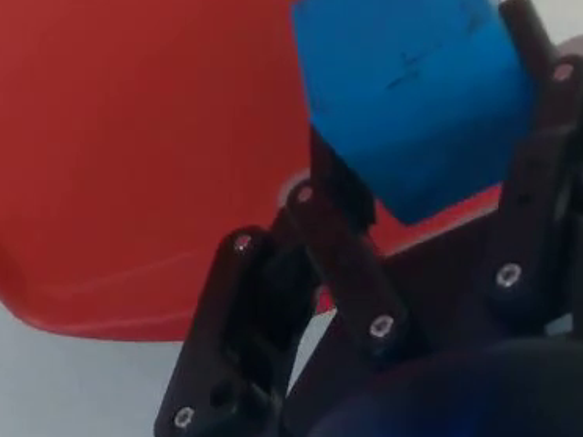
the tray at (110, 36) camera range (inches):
16
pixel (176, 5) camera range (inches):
15
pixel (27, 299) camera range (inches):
19
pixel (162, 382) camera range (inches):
21
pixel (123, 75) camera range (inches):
16
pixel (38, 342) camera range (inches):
20
